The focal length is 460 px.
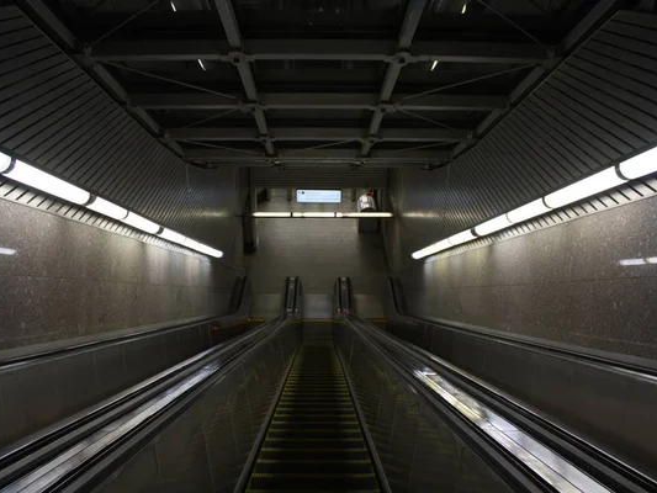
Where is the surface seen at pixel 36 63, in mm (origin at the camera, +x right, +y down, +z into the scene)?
(-2624, -1644, 4045)

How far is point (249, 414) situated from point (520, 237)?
4.84m

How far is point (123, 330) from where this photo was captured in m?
7.03

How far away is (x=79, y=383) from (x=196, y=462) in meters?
3.17

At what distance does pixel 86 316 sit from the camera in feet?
19.6

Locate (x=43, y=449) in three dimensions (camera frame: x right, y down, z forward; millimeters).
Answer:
(-1212, 863, 1917)

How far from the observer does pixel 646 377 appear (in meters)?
3.41

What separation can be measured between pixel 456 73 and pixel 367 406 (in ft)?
13.7

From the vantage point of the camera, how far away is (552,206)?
16.9 ft

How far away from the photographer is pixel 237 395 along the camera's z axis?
3.57 m

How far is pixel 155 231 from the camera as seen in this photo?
24.5 feet

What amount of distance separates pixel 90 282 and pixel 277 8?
426 centimetres

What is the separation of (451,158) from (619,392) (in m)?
5.52

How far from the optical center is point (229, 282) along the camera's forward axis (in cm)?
1499

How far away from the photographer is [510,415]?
2637 millimetres

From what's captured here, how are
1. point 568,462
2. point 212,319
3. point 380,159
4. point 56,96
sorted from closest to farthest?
1. point 568,462
2. point 56,96
3. point 380,159
4. point 212,319

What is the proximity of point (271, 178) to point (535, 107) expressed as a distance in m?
12.4

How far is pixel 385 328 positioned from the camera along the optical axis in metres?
15.5

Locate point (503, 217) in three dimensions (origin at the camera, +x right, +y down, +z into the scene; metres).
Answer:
(2.46, -0.41, 6.47)

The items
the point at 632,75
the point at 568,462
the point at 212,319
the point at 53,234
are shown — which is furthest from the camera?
the point at 212,319

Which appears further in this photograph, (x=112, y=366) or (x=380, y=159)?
(x=380, y=159)

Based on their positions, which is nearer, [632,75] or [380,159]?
[632,75]

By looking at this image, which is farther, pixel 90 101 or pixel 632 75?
pixel 90 101
